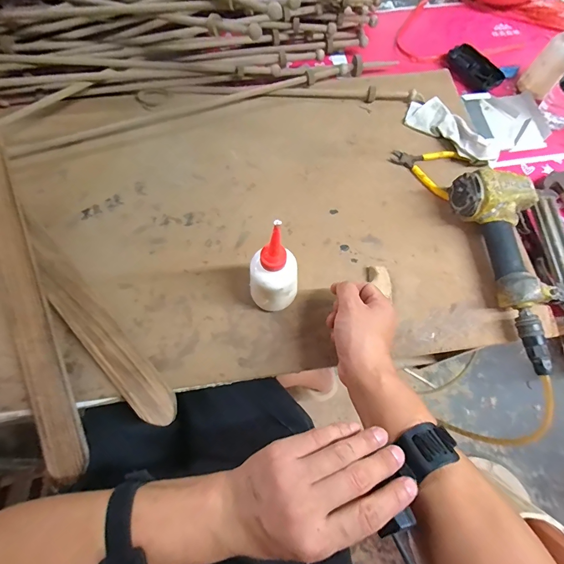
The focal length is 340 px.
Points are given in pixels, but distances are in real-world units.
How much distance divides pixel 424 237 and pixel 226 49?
0.479m

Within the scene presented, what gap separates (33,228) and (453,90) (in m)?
0.699

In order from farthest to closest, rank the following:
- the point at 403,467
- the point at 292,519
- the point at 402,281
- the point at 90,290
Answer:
1. the point at 402,281
2. the point at 90,290
3. the point at 403,467
4. the point at 292,519

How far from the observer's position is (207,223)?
0.511 metres

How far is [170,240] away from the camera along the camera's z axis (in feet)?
1.637

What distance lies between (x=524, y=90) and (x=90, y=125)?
0.756 metres

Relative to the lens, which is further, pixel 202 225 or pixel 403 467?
pixel 202 225

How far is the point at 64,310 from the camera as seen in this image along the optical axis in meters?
0.422

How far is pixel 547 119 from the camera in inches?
23.09

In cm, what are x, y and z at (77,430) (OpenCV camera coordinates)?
(-24.6, 17.9, 40.6)

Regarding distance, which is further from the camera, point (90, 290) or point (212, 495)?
point (90, 290)

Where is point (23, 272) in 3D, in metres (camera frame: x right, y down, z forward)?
(-0.336, -0.013, 0.438)

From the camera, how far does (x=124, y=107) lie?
577mm

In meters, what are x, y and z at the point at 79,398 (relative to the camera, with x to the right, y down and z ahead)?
(-0.253, 0.145, 0.420)

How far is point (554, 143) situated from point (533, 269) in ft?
0.848

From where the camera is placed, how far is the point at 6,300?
1.442 feet

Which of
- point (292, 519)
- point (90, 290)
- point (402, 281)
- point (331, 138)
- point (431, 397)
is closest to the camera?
point (292, 519)

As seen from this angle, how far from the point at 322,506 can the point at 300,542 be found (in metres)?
0.027

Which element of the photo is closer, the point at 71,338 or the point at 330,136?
the point at 71,338

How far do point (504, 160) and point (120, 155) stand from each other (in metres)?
0.636

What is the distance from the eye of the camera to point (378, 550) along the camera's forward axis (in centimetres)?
88.2

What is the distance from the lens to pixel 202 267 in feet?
1.598

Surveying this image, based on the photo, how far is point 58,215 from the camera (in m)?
0.519
